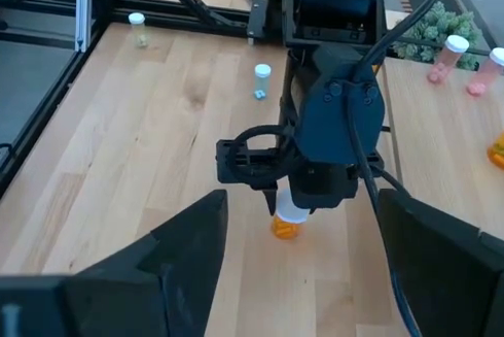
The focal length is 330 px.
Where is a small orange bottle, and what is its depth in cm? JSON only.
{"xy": [290, 216], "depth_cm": 40.1}
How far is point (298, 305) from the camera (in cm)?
39.4
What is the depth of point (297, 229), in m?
0.438
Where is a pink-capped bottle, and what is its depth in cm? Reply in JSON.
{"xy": [457, 44], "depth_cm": 41.1}
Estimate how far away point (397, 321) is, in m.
0.396
